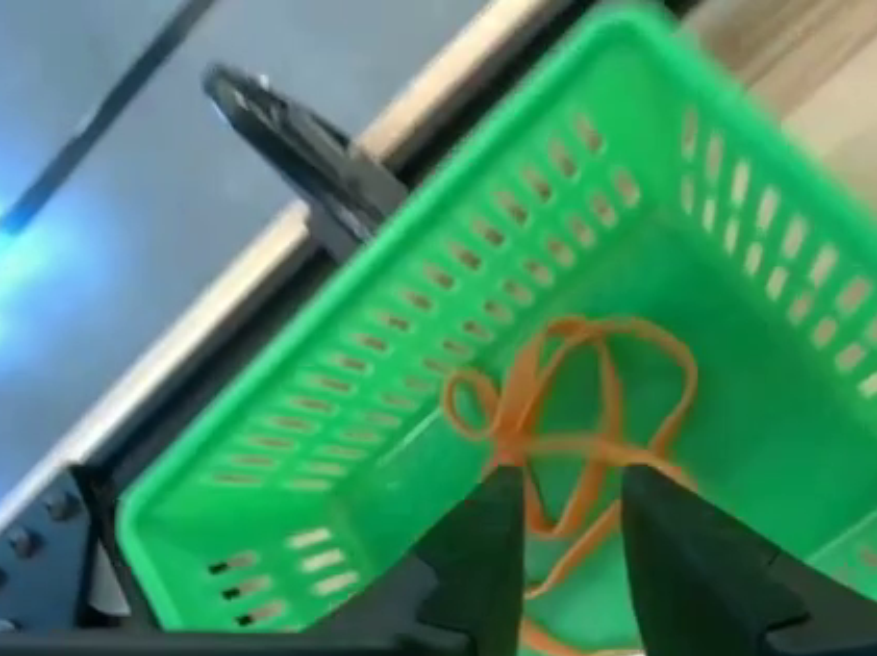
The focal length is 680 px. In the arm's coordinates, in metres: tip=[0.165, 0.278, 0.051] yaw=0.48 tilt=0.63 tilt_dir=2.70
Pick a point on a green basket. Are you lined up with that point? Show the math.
Green basket: pixel (723, 396)
Where the gripper would land if lowered vertically: (656, 490)
Gap right in the picture ≈ 0.016 m
Gap up in the picture ≈ 0.022 m
Picture right, in the arm's axes = (cos(yaw), sin(yaw)) = (cos(0.48), sin(0.48)) = (0.887, 0.462)
Picture up, in the arm's axes = (-sin(yaw), cos(yaw)) = (-0.462, 0.887)
Move = gap right × picture right + gap up × picture up = 0.016 × (0.887, 0.462) + 0.022 × (-0.462, 0.887) = (0.004, 0.027) m
New position = tip + move = (0.165, 0.278) + (0.004, 0.027) = (0.169, 0.305) m
Length of the move = √(0.004² + 0.027²) = 0.027 m
Lined up (within 0.02 m)? 0.027 ≥ 0.02, so no
